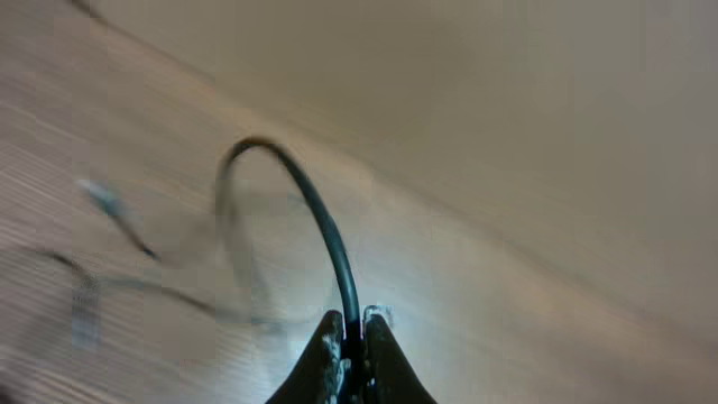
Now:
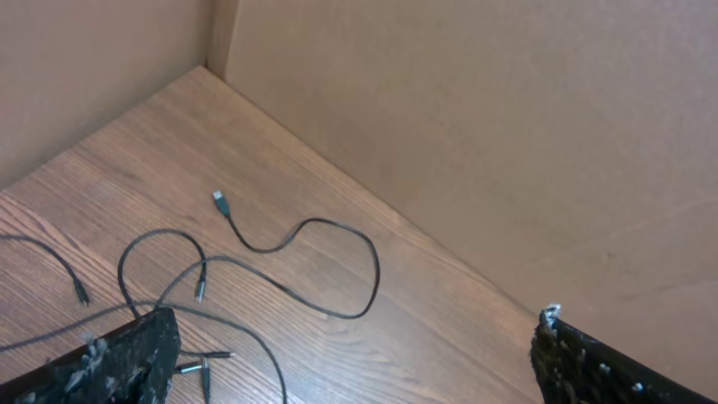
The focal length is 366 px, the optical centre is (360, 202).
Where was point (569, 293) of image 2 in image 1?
[621, 249]
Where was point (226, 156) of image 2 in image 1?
[104, 127]
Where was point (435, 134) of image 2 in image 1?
[389, 41]
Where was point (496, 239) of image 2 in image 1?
[510, 188]
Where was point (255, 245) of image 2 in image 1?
[160, 249]
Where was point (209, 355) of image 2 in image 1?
out of view
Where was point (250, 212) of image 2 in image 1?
[149, 203]
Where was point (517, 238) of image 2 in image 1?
[541, 185]
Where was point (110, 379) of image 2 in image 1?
on the gripper
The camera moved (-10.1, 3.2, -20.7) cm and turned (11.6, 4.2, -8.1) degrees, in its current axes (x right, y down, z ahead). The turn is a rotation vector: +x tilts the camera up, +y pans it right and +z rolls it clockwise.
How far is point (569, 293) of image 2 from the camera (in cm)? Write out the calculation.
Match in image 1: (621, 249)
Lens distortion: small
With the camera's turn undone = (621, 249) rotated by (-11.6, -4.2, 8.1) degrees = (581, 359)
Disparity in y = 359 - 293 = 66 px
Pixels from centre = 359 - 202 = 157 px
Depth = (focal length × move down - pixels from centre × move ahead) / disparity = (366 × 3.2 - 157 × (-20.7)) / 66 = (1171.2 - (-3249.9)) / 66 = 4421.1 / 66 = 67.0 cm
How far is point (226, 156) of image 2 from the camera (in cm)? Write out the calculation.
Match in image 1: (104, 127)
Lens distortion: small
With the camera's turn undone = (104, 127) rotated by (-11.6, -4.2, 8.1) degrees = (79, 162)
Disparity in x = 79 - 226 = -147 px
Pixels from centre = 79 - 360 = -281 px
Depth = (focal length × move right - pixels from centre × move ahead) / disparity = (366 × (-10.1) - (-281) × (-20.7)) / (-147) = (-3696.6 - 5816.7) / (-147) = -9513.3 / (-147) = 64.7 cm
